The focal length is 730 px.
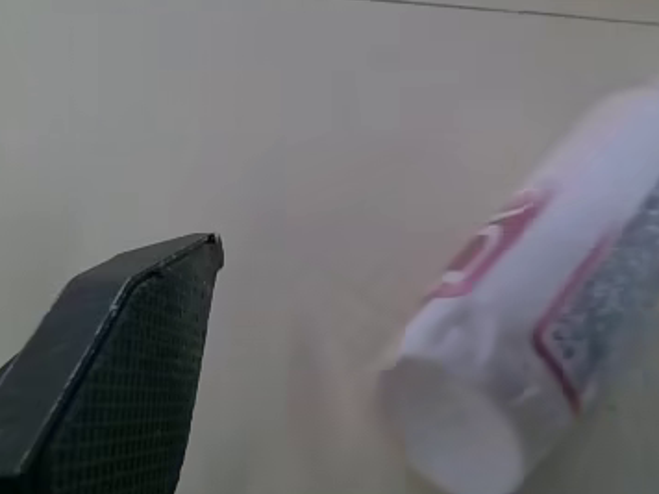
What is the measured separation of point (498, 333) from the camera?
11.9 cm

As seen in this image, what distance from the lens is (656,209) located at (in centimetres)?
14.8

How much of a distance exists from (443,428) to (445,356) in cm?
1.5

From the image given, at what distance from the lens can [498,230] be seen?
13.6 cm

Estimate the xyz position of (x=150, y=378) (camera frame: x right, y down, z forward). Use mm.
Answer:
(-18, 13, 77)

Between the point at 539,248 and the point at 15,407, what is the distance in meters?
0.10

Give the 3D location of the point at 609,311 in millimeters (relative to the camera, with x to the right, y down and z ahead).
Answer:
(50, 12, 128)

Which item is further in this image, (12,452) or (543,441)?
(543,441)

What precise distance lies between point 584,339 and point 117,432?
8.4cm

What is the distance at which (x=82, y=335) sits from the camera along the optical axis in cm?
6.8

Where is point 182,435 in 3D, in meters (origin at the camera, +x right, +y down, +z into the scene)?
(-0.017, 0.021, 0.085)

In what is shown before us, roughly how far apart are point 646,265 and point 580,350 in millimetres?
29

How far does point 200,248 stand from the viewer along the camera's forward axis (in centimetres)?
9.6

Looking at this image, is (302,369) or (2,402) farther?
(302,369)

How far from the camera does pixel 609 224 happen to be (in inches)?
5.51

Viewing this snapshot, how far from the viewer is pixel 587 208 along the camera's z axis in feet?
0.46

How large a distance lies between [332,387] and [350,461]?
0.01 m

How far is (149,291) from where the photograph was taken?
77 millimetres

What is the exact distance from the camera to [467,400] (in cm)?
11.8

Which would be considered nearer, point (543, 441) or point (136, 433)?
point (136, 433)
